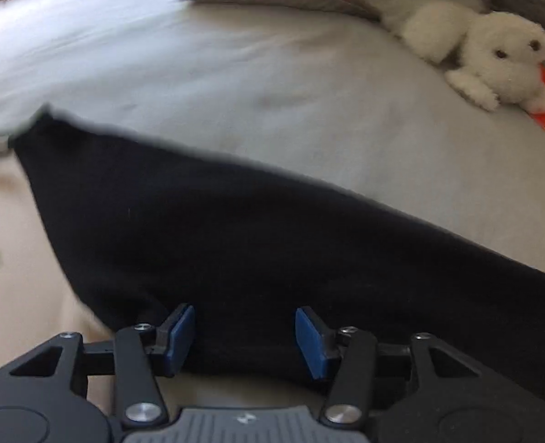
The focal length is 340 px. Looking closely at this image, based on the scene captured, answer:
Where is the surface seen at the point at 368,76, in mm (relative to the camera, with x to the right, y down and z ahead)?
(111, -165, 355)

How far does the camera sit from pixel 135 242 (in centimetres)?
18.1

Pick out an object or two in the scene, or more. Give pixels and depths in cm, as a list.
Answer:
- white plush toy [470,43]: 34.0 cm

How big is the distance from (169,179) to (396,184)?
163mm

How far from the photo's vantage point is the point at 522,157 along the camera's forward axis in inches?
11.19

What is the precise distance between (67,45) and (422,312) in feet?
1.977

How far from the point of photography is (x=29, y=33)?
534 mm

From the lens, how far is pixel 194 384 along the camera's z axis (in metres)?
0.128

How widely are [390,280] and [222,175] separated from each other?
120mm

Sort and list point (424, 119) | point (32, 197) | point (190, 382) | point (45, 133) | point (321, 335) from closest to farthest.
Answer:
point (321, 335)
point (190, 382)
point (32, 197)
point (45, 133)
point (424, 119)

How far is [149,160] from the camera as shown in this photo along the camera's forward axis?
9.07 inches

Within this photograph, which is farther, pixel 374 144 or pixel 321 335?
pixel 374 144

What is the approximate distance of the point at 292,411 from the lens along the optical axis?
5.7 cm

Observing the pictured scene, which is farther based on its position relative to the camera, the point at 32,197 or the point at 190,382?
the point at 32,197

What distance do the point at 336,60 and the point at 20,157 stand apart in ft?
1.171

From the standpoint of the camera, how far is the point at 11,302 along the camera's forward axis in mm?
146

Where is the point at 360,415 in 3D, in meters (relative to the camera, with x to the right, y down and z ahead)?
(0.018, 0.037, 0.056)

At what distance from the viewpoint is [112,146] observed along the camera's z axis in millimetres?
239
